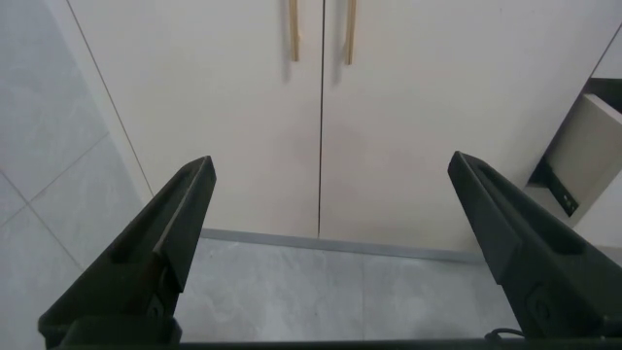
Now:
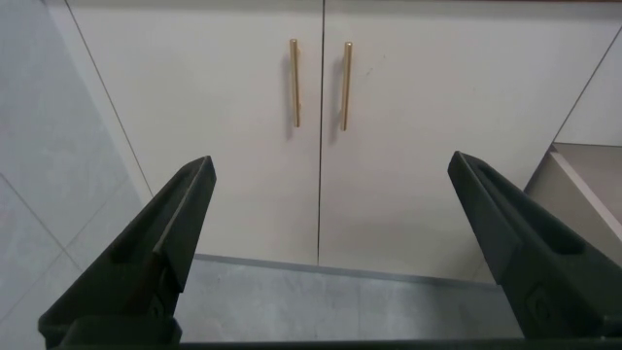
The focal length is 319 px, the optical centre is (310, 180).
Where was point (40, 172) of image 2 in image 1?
out of view
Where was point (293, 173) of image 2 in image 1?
[292, 124]
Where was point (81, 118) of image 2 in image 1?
[49, 52]
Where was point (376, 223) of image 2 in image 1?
[383, 185]
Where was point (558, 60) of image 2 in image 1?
out of view
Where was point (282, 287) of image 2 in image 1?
[279, 264]
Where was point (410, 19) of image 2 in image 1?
out of view
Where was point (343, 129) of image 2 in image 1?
[348, 64]
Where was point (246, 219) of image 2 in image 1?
[239, 182]
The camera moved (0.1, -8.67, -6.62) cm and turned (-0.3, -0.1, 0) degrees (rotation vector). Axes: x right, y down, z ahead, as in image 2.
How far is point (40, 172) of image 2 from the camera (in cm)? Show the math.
Same point in image 1: out of view, so can't triangulate
Depth by eye ≈ 47.2 cm
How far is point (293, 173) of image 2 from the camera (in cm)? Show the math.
Same point in image 1: (292, 124)
Lens distortion: small
Without the rotation = (292, 124) rotated by (0.3, 0.1, 0) degrees = (293, 122)
Shift in y = 122 - 173 = -51 px
Pixels from centre = 122 - 180 = -58 px
Depth = (focal length × move down - pixels from centre × move ahead) / shift = (319 × (-8.67) - (-58) × (-6.62)) / (-51) = (-2765.73 - 383.96) / (-51) = -3149.69 / (-51) = 61.8 cm
